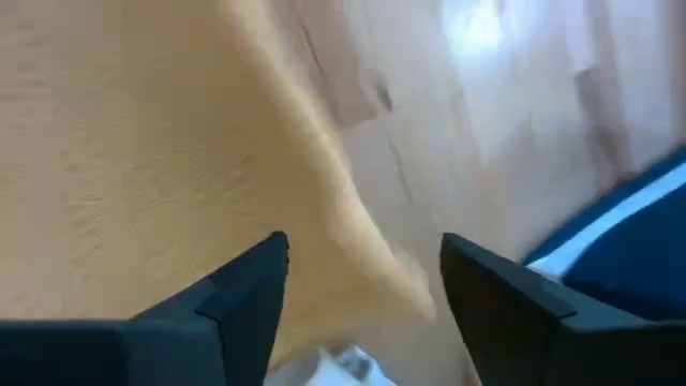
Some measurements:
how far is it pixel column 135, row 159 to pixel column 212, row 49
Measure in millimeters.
55 mm
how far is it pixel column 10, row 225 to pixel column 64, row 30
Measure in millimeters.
74 mm
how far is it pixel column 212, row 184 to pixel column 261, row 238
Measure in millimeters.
33 mm
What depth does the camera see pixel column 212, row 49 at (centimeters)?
14.5 cm
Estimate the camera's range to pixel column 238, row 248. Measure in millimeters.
157 mm
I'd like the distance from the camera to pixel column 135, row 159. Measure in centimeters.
13.8 cm
